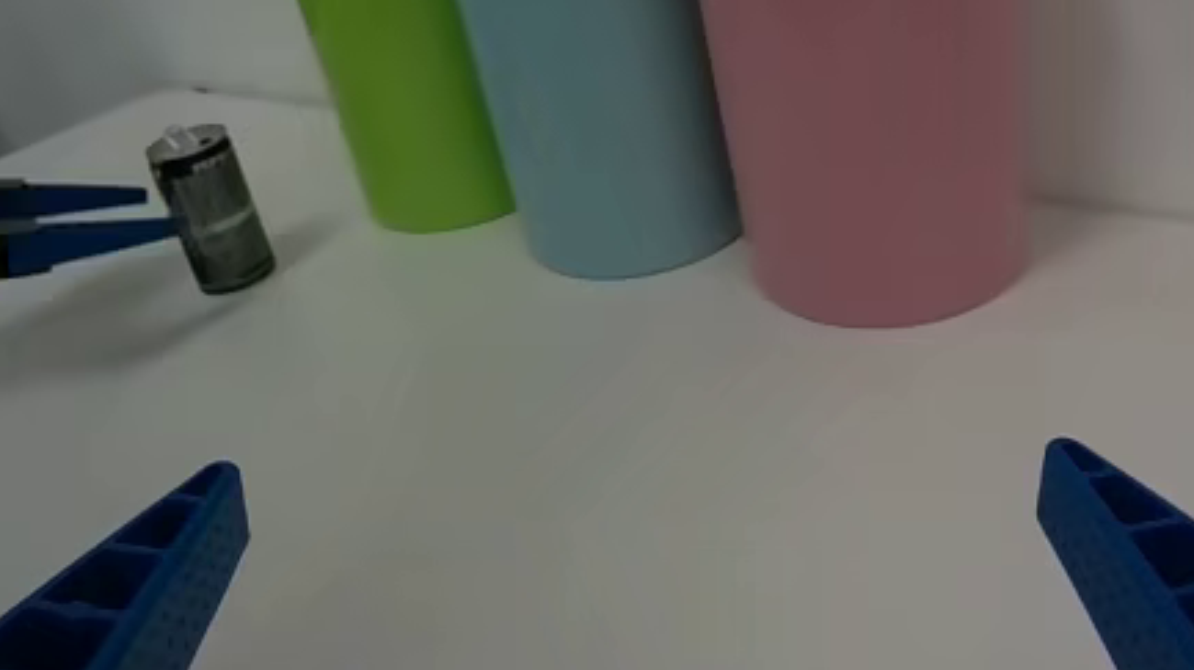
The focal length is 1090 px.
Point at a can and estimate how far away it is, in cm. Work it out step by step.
Location: (205, 183)
Opposite edges: (179, 127), (244, 288)
Size in the image = sqrt((244 - 179)^2 + (288 - 127)^2) = 174 px
Real size: about 10.9 cm
Depth = focal length * real size / size in the image = 1090 * 10.9 / 174 = 68.3 cm
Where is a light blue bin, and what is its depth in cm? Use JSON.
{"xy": [580, 12], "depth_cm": 53.1}
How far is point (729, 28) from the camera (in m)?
0.483
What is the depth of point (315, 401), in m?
0.561
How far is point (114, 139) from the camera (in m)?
1.016
